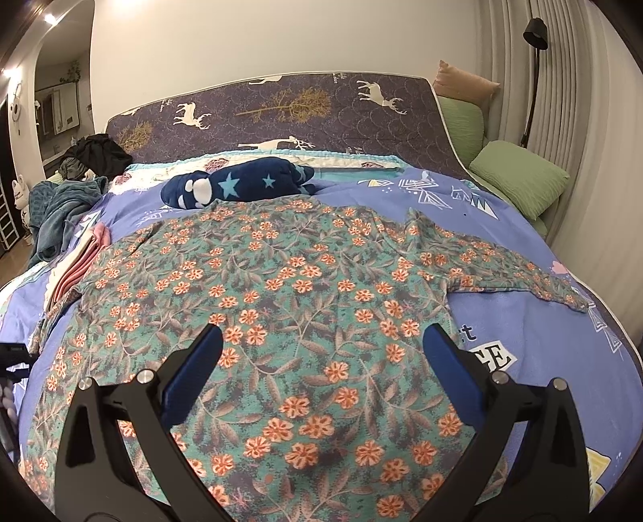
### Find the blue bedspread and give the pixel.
502,225

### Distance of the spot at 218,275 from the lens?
Maybe 10.4 inches.

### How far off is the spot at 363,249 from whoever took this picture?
About 12.0 inches from the camera.

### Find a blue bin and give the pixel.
I can't find the blue bin in this picture.

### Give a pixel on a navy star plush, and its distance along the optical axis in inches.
237,185, 18.8 inches

